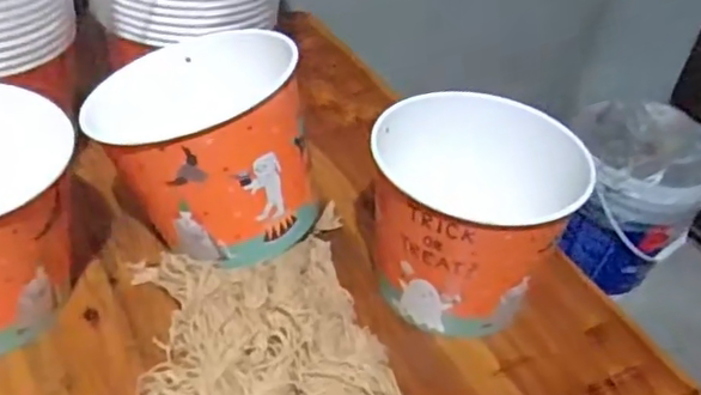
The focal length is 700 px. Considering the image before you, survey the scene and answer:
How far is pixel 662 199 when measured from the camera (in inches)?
53.41

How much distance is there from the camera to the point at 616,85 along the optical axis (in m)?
1.385

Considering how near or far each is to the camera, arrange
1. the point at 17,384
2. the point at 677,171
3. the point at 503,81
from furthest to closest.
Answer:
the point at 503,81, the point at 677,171, the point at 17,384

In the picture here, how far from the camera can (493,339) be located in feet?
1.811

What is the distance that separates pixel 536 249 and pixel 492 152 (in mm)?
90

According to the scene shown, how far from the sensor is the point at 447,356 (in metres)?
0.538

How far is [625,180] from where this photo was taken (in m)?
1.343

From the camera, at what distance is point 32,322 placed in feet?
1.630

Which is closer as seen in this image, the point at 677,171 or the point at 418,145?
the point at 418,145

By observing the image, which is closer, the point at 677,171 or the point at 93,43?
the point at 93,43

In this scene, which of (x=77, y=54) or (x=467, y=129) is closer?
(x=467, y=129)

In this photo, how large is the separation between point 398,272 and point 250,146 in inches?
5.94

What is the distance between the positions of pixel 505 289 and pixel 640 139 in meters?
0.958

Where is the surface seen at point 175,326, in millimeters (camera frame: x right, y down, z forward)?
(-127, 93, 508)

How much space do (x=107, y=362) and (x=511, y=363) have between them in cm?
29.9

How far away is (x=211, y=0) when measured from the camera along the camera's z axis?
591mm

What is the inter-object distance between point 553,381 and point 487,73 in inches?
43.54

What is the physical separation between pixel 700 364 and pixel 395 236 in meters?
1.255

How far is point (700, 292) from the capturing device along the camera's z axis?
150.8 cm

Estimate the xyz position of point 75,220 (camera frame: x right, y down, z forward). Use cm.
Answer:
(-24.1, 2.1, 61.5)

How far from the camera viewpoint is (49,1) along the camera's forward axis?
546 mm

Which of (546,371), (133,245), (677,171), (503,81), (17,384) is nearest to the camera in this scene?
(17,384)

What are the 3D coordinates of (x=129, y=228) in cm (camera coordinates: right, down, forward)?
(-19.4, 2.7, 61.3)
